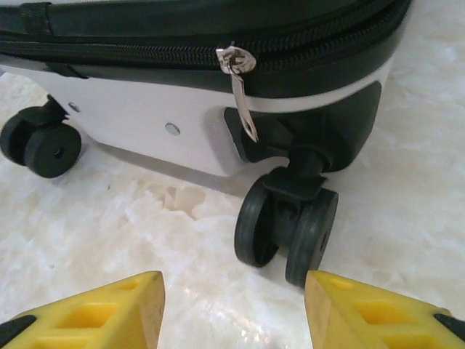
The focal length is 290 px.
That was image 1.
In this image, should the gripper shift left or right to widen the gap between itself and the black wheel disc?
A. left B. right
A.
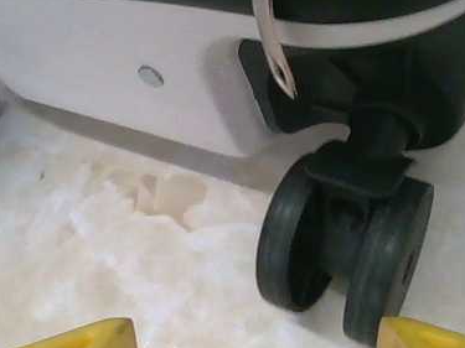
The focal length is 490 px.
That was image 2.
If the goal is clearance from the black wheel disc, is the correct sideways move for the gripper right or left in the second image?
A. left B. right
A.
